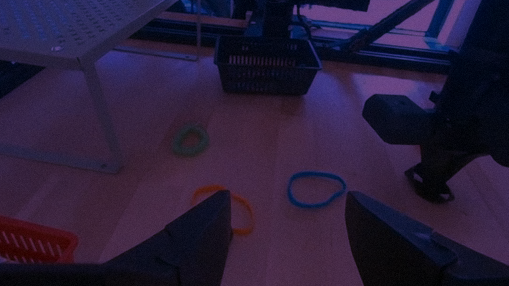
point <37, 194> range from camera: 11.8 inches
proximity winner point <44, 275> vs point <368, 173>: point <44, 275>
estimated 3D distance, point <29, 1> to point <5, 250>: 10.0 inches
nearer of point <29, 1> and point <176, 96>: point <29, 1>
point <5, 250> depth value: 8.9 inches
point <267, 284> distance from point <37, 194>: 9.4 inches
